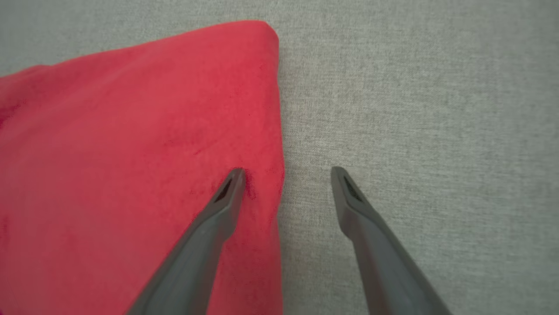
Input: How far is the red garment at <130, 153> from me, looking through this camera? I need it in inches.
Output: about 4.4 in
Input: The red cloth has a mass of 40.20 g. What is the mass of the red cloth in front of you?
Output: The red cloth has a mass of 40.20 g.
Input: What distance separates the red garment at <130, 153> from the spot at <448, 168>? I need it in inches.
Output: about 6.6 in
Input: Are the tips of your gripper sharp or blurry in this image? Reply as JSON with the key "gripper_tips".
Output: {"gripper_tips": "blurry"}
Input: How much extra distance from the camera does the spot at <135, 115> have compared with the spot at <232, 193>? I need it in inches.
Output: about 1.0 in
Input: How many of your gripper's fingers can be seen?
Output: Two fingers.
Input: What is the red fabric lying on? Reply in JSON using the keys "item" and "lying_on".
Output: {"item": "red fabric", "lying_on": "grey surface"}
